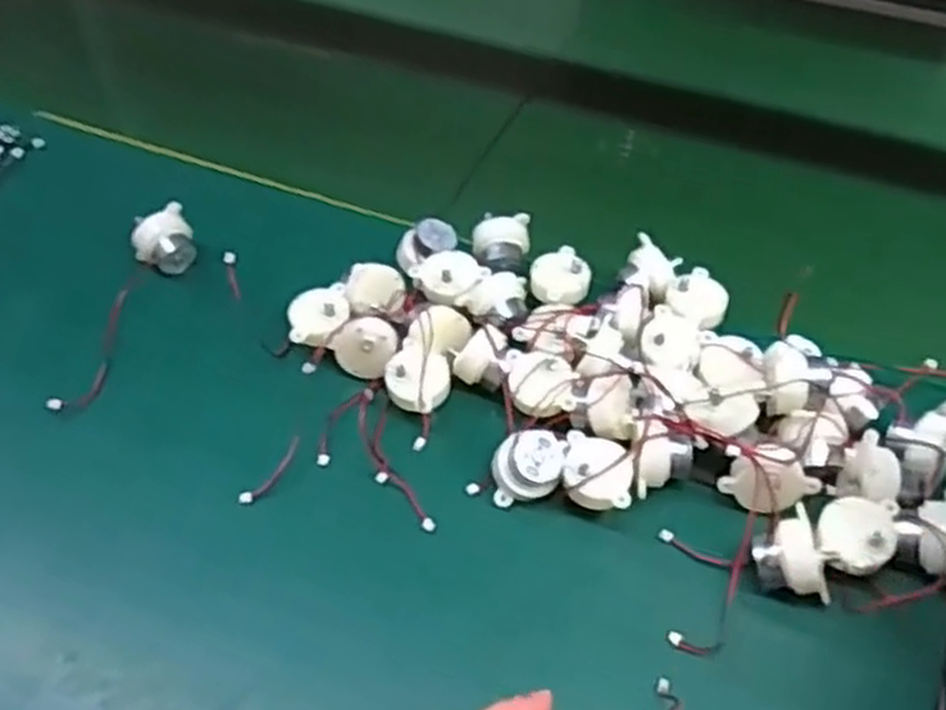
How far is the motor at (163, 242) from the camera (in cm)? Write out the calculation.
Endpoints: (172, 200), (172, 276)
Real size ≈ 4.5 cm
Apparent size = 276 − 200 = 76 px
Focal length ≈ 920 px
Depth = focal length × real size ÷ apparent size = 920 × 4.5 ÷ 76 = 54.5 cm
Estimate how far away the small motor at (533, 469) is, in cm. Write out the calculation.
Endpoints: (528, 429), (528, 501)
Real size ≈ 3.4 cm
Apparent size = 501 − 429 = 72 px
Depth = focal length × real size ÷ apparent size = 920 × 3.4 ÷ 72 = 43.4 cm
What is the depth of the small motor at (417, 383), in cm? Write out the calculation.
Endpoints: (419, 344), (419, 414)
Real size ≈ 3.6 cm
Apparent size = 414 − 344 = 70 px
Depth = focal length × real size ÷ apparent size = 920 × 3.6 ÷ 70 = 47.3 cm
